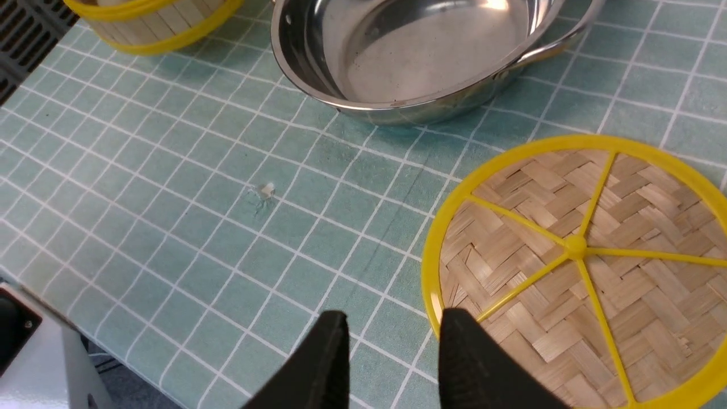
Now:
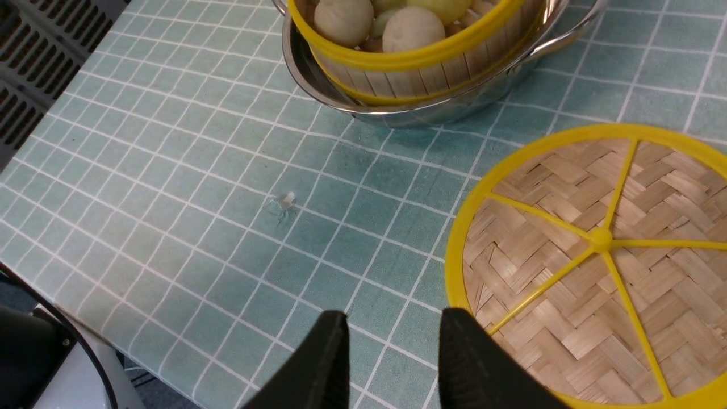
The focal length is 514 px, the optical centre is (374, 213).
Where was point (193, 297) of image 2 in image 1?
[164, 284]
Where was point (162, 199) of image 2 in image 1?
[137, 181]
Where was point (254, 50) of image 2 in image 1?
[240, 37]
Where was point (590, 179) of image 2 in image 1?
[568, 187]
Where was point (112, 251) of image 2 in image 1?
[82, 233]
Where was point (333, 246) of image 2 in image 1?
[310, 239]
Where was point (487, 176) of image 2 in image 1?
[468, 178]
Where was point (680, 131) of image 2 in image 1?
[657, 146]
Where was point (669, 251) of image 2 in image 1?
[641, 262]
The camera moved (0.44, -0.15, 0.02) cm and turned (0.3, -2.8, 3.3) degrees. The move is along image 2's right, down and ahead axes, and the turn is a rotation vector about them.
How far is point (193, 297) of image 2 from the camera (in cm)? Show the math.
In image 1: (164, 284)
Lens distortion: small
With the camera's turn undone = (164, 284) rotated by (-0.3, 2.8, -3.3) degrees = (197, 296)
Parallax in x = 197 − 193 = 4 px, too small to triangulate
Depth by eye ≈ 50.0 cm
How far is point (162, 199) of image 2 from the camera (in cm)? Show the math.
In image 1: (137, 181)
Lens distortion: small
With the camera's turn undone = (137, 181) rotated by (-0.3, 2.8, -3.3) degrees = (166, 197)
Parallax in x = 166 − 162 = 4 px, too small to triangulate
Depth by eye ≈ 58.4 cm
